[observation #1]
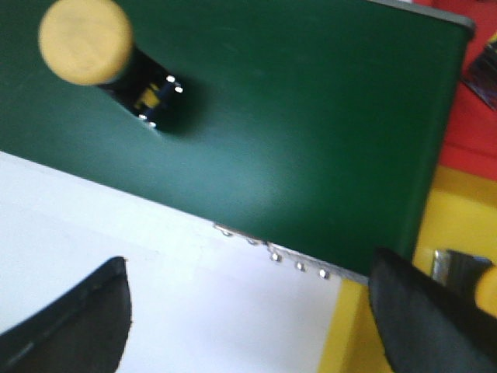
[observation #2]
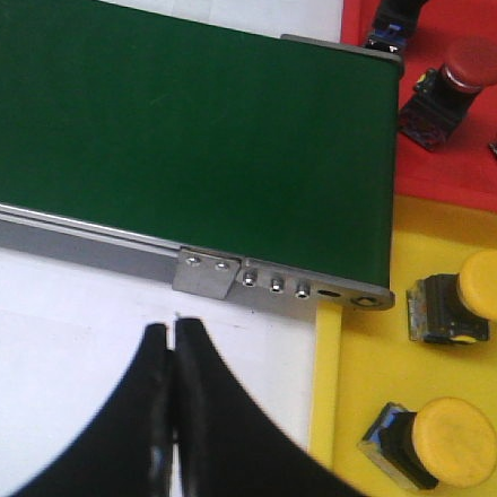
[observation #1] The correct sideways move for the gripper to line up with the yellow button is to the left.
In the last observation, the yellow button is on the right.
